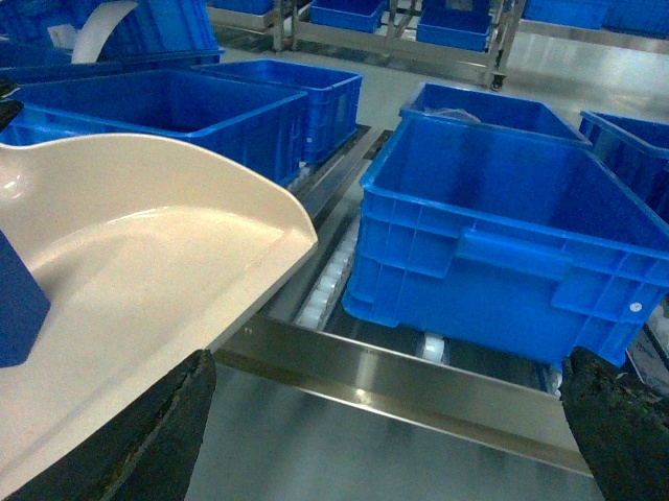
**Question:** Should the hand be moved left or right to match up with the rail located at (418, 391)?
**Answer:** Right.

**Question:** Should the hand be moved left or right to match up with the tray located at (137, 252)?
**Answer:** Left.

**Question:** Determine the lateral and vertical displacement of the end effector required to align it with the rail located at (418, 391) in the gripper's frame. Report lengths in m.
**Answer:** Right 0.065 meters, down 0.270 meters.

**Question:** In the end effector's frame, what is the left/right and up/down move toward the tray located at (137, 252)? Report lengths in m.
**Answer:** Left 0.151 meters, down 0.066 meters.

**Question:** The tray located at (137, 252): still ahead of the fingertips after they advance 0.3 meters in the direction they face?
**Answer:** No.

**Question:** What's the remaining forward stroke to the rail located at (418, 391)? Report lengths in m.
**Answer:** ~0.229 meters.

